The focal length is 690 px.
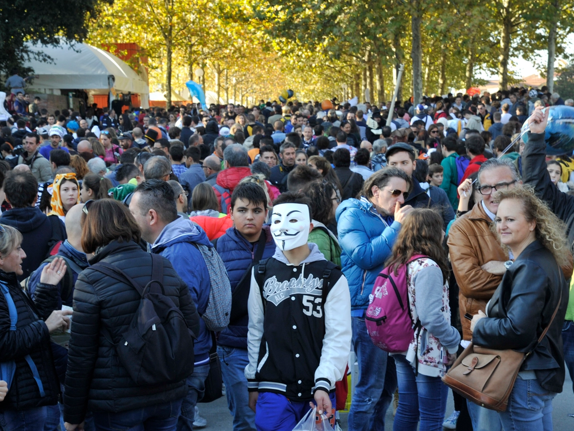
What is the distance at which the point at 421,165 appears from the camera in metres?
7.78

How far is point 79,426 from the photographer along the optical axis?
133 inches

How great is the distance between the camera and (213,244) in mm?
5187

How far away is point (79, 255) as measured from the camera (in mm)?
4307

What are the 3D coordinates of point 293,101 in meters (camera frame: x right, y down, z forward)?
(0.25, -4.53, 27.66)

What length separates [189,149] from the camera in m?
9.30

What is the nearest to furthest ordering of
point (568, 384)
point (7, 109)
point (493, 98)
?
point (568, 384) → point (7, 109) → point (493, 98)

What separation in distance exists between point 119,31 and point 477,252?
4127 centimetres

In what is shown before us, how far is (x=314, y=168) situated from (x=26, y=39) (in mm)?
21723

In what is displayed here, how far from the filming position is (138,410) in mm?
3302

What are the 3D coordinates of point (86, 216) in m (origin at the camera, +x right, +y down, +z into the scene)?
(-1.01, 0.01, 3.50)

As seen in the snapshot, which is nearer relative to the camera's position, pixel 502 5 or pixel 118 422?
pixel 118 422

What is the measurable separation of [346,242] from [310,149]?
18.5ft

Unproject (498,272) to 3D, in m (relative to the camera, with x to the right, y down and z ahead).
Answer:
(1.18, 0.31, 3.86)

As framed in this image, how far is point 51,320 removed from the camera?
3.75 m

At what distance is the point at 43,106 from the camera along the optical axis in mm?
23975

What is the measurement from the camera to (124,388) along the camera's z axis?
10.6 feet

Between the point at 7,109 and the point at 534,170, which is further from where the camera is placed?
the point at 7,109

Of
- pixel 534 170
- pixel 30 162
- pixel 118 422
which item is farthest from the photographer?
pixel 30 162

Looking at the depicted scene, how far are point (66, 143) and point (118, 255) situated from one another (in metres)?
9.80

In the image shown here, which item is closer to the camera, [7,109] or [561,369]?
[561,369]

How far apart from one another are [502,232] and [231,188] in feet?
14.4

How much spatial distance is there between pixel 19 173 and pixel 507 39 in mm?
28217
